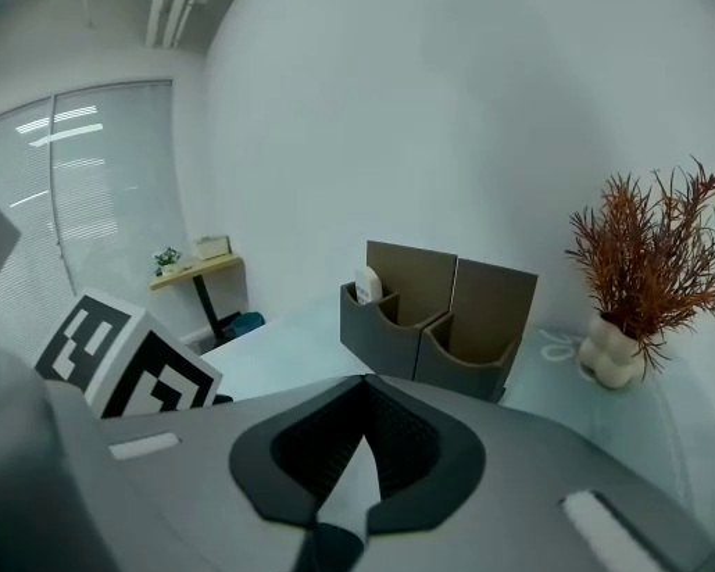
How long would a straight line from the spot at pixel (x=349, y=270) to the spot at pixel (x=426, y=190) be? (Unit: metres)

0.324 m

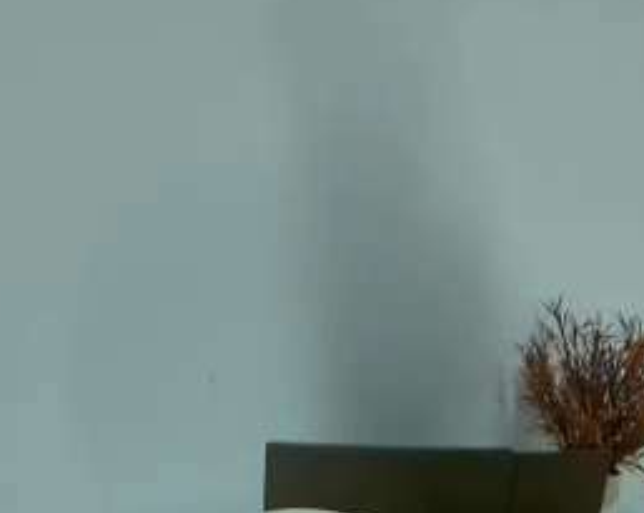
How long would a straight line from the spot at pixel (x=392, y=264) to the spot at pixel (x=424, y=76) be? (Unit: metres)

0.226 m

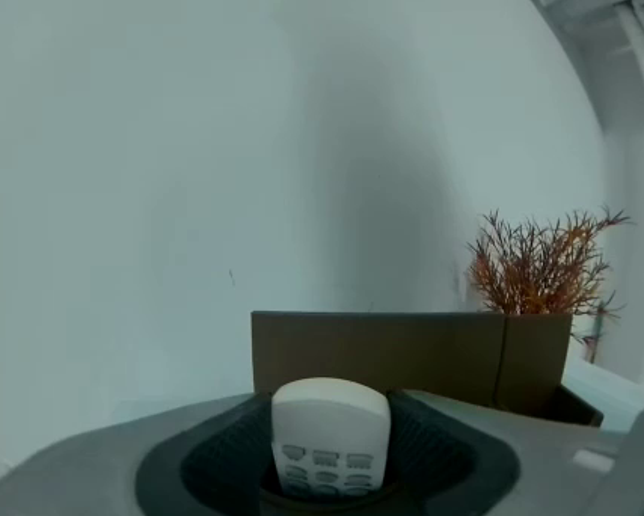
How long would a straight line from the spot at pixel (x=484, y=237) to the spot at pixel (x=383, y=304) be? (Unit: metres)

0.221 m

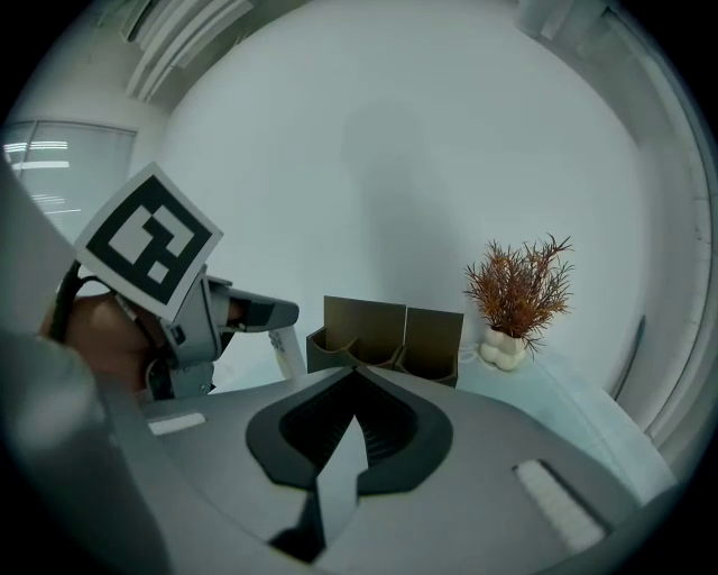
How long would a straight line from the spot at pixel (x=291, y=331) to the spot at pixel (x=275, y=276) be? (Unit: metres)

0.425 m

